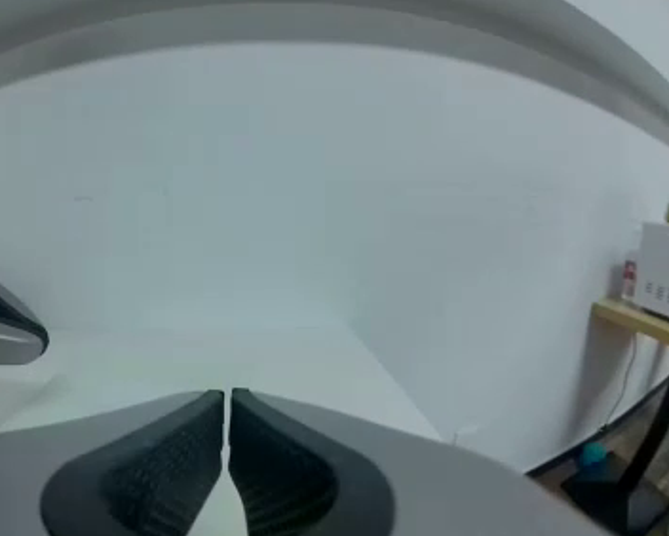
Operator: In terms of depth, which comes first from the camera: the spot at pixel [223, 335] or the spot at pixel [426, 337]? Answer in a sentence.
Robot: It's the spot at pixel [223, 335].
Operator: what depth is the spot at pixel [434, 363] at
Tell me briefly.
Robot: 70.7 cm.
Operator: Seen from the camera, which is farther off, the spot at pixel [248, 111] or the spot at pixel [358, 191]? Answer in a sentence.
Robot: The spot at pixel [358, 191] is deeper.
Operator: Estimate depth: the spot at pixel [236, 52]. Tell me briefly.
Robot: Roughly 45.2 cm.
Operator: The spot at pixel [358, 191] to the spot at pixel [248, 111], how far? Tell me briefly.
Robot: Straight line: 26.3 cm.
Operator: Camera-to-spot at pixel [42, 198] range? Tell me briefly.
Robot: 37.7 cm.
